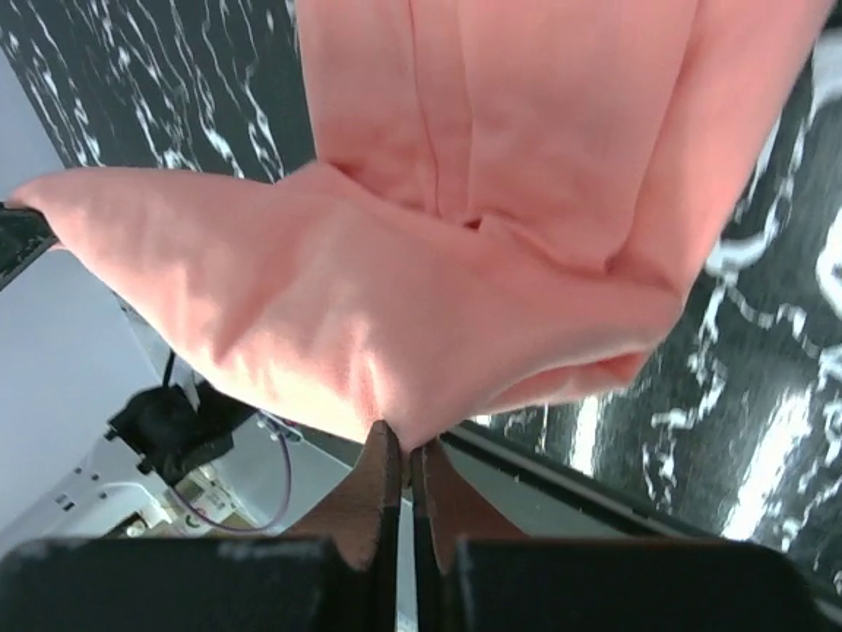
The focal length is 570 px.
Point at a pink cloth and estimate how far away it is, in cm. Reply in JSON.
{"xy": [490, 242], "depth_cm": 25.8}
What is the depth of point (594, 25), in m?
0.205
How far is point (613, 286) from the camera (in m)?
0.233
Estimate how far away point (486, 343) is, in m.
0.185
